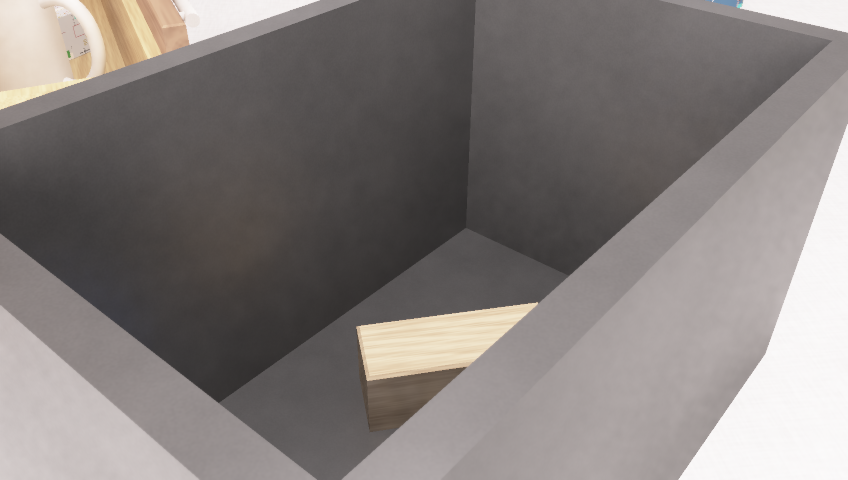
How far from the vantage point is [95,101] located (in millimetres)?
262

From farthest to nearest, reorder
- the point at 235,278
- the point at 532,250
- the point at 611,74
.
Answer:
the point at 532,250
the point at 611,74
the point at 235,278

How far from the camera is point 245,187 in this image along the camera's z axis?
1.084 feet

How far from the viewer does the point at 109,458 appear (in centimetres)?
17.0

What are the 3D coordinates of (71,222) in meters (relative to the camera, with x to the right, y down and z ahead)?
(-0.124, -0.006, 0.272)

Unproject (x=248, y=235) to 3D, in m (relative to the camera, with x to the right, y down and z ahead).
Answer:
(-0.078, -0.002, 0.343)

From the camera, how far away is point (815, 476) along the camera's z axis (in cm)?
34.1

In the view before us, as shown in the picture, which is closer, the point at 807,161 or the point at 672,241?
the point at 672,241

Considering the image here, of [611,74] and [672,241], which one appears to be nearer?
[672,241]

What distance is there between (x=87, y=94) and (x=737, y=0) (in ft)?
1.769

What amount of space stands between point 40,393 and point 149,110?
12.6 cm

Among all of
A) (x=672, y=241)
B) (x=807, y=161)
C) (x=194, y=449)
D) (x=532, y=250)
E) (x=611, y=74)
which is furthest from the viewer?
(x=532, y=250)

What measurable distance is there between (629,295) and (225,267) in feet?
0.686

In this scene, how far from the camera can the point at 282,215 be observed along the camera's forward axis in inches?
13.98

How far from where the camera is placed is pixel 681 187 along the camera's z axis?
21.4 cm

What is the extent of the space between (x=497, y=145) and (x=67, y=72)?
1.116 feet

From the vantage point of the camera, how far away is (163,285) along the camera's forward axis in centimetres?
31.6

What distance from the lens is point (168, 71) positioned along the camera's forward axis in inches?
11.00

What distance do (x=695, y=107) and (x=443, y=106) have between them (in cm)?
13.2

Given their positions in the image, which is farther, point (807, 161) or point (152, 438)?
point (807, 161)

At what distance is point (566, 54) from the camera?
386 mm

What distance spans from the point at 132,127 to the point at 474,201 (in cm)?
24.1

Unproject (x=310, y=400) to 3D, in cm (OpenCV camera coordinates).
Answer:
(-5.4, 7.7, 37.2)
